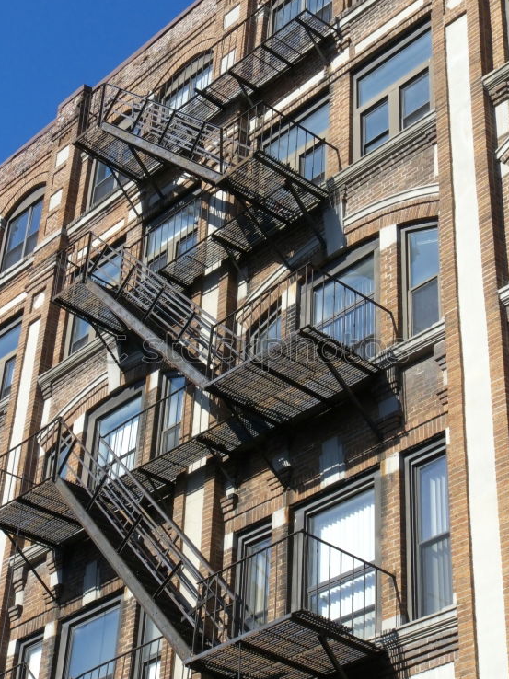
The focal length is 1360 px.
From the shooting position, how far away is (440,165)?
67.5 ft

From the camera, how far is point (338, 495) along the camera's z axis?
19.5 metres

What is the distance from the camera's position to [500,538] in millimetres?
16202

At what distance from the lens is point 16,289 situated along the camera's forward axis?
31.1 m

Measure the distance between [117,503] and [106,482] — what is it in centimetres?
140

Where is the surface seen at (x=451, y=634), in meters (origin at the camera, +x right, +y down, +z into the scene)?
(2.37, 3.56, 16.35)

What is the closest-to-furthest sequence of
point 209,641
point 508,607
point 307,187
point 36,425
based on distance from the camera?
point 508,607 → point 209,641 → point 307,187 → point 36,425

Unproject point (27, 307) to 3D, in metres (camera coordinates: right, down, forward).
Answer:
(-5.00, -0.70, 29.84)

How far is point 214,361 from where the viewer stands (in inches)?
897

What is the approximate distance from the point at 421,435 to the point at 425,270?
3097mm

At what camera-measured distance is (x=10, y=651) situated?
2400cm

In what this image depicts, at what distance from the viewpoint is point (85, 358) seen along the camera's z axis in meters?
26.9

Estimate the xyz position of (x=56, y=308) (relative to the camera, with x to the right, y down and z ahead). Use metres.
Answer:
(-4.22, -0.66, 28.95)

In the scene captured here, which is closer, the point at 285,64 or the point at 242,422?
the point at 242,422

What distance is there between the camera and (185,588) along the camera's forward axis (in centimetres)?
2070

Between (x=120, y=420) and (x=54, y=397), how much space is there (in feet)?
8.19

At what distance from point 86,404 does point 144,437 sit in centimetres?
265

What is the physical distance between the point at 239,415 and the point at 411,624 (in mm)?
5319

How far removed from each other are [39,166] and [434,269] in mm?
15330

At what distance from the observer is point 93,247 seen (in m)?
29.0

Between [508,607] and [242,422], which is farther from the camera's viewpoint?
[242,422]

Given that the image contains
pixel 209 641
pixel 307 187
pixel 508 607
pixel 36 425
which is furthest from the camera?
pixel 36 425
